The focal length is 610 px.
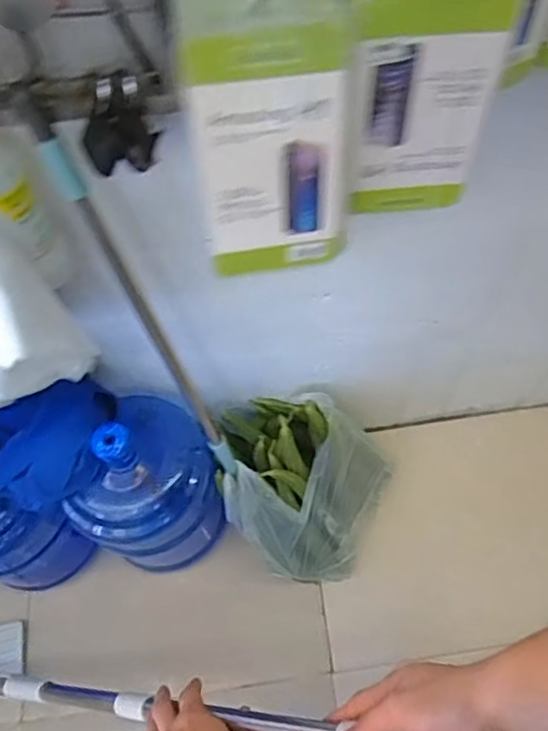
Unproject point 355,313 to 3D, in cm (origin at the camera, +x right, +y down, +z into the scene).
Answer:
(13.5, -8.5, 100.1)

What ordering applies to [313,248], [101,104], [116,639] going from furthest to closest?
1. [116,639]
2. [101,104]
3. [313,248]

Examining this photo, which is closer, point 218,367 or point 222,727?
point 222,727

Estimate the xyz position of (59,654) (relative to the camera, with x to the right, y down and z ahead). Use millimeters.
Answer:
(-417, 568, 1243)

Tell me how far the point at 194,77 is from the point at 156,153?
26.9 centimetres

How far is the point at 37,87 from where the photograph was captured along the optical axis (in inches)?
21.64

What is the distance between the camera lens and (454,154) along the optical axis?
406 millimetres

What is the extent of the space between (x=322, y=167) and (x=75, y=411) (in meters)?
0.664

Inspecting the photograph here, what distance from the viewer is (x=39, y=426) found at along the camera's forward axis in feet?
3.037

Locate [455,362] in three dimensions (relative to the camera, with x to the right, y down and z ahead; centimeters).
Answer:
(35.0, -0.6, 116.0)

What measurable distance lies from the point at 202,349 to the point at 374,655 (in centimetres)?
71.1

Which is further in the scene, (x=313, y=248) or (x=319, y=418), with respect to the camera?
(x=319, y=418)

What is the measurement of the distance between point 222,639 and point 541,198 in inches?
40.41

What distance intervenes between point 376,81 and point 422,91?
0.031 m

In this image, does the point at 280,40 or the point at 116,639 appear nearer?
the point at 280,40

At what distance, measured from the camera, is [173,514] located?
1.060 meters

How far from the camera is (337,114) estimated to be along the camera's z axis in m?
0.350

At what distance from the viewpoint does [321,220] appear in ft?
1.360

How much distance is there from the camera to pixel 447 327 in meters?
1.060

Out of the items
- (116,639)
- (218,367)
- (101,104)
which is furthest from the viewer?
(116,639)

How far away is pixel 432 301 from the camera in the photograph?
999 millimetres

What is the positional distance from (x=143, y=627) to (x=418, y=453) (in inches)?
26.91

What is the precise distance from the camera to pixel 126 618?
4.217ft
